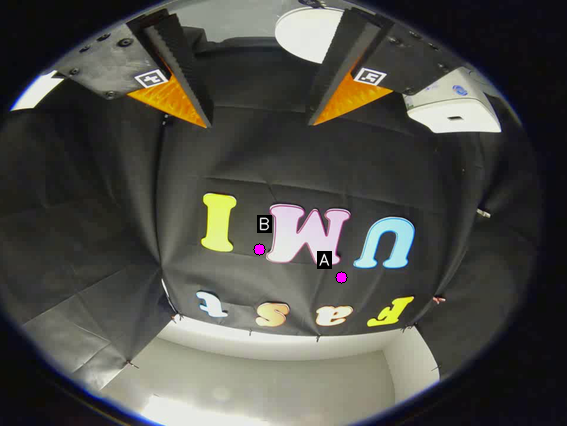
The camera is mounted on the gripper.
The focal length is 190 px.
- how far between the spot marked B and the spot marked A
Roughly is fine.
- about 0.44 m
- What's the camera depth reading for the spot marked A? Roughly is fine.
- about 0.87 m
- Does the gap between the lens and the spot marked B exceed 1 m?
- no
